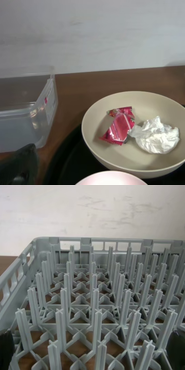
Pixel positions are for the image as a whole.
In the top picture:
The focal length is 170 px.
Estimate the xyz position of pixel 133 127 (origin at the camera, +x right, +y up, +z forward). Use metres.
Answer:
(0.075, -0.063, 0.296)

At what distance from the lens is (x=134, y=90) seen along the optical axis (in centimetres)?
49.0

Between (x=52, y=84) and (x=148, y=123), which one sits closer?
(x=148, y=123)

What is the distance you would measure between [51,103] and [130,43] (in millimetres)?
363

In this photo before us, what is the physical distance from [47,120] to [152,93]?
22.8 centimetres

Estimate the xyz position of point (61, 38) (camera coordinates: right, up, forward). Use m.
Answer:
(-0.102, 0.180, 0.577)

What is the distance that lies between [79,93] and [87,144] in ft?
0.86

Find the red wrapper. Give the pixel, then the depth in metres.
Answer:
(119, 126), 0.290 metres

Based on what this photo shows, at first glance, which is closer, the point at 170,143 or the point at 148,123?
the point at 170,143

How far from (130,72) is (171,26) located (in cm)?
21.3

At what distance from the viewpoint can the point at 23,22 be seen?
1.826 ft

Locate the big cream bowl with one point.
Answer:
(161, 111)

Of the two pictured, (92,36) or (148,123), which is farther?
(92,36)

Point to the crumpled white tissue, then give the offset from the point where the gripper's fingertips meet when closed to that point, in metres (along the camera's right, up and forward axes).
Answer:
[157,136], offset (0.098, -0.043, 0.181)

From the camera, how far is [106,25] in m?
0.55

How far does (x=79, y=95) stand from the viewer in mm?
495

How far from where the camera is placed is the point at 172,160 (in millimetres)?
256

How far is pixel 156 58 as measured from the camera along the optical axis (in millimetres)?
607

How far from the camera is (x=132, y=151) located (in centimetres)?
29.2

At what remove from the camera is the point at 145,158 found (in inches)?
10.89
